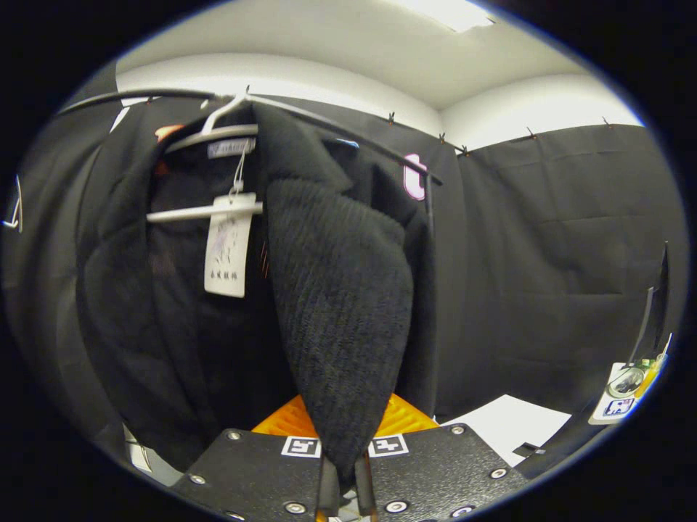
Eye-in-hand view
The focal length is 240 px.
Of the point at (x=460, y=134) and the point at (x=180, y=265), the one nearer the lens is the point at (x=180, y=265).
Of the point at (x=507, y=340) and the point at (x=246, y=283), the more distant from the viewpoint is the point at (x=507, y=340).
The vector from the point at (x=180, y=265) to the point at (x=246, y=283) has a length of 7.8 centimeters.
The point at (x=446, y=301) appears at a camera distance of 113.5 centimeters.
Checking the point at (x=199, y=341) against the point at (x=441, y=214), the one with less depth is the point at (x=199, y=341).
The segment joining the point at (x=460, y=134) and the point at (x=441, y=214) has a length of 138.4 centimeters.
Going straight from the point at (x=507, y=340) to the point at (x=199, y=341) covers 135.9 centimeters.
